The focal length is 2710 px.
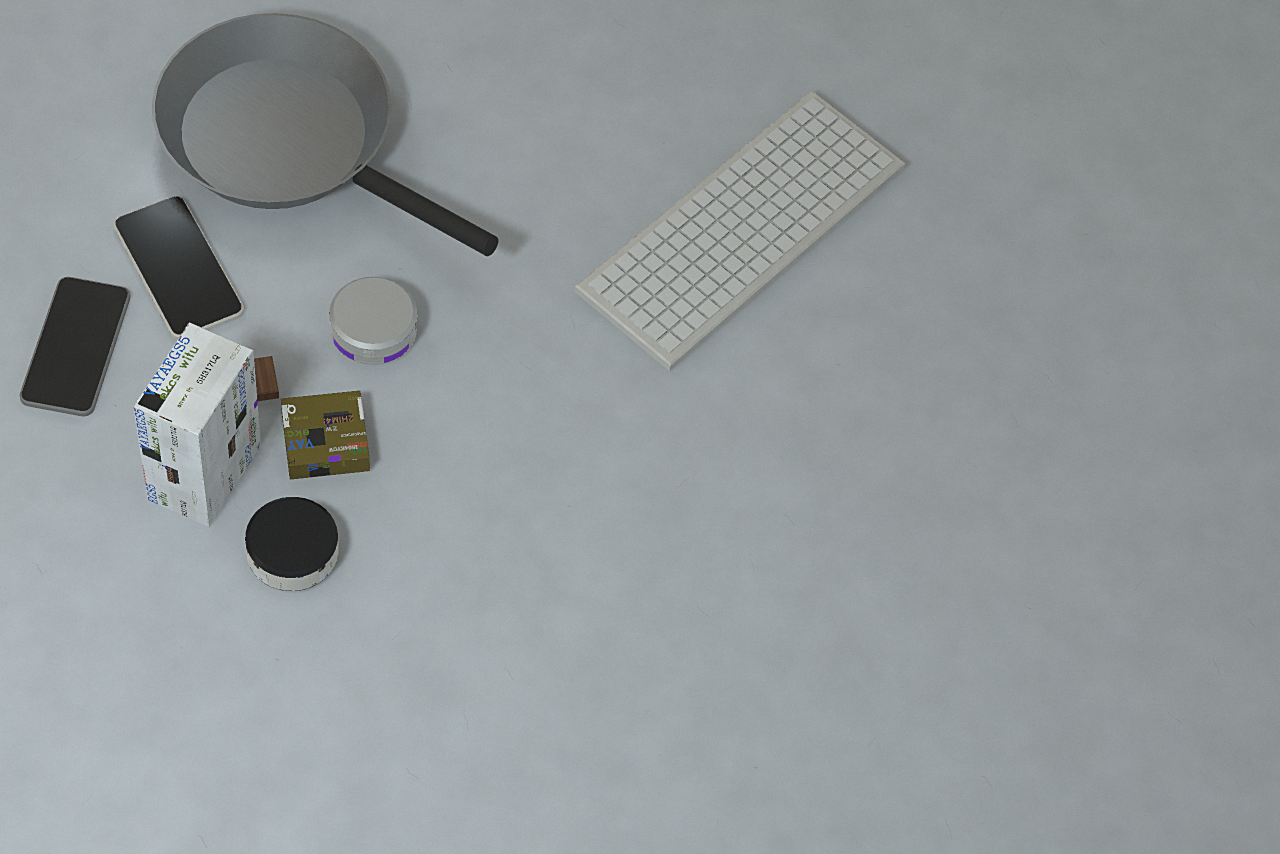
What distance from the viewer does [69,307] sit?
2634 mm

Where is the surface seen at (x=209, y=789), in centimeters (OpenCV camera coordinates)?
(-38.1, 32.0, 239.5)

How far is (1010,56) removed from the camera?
2900 mm

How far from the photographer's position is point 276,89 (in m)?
2.80

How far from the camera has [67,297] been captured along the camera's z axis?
2639 millimetres

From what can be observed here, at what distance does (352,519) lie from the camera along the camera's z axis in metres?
2.55

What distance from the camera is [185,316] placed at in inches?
103.89

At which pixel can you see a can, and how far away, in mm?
(373, 320), 2621 mm

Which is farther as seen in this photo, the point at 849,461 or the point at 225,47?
the point at 225,47

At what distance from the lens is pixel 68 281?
264.9 cm

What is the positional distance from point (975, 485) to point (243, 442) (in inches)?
27.62

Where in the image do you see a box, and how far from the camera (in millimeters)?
[198,424], 2392 millimeters

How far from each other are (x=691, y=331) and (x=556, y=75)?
0.35 meters

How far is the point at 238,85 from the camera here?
110.02 inches

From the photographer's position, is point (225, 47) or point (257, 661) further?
point (225, 47)

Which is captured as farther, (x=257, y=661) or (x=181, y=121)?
(x=181, y=121)

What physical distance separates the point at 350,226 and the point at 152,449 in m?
0.38

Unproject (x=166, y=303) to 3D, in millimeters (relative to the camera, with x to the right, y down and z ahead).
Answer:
(-462, -121, 2645)

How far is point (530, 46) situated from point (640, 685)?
2.458ft
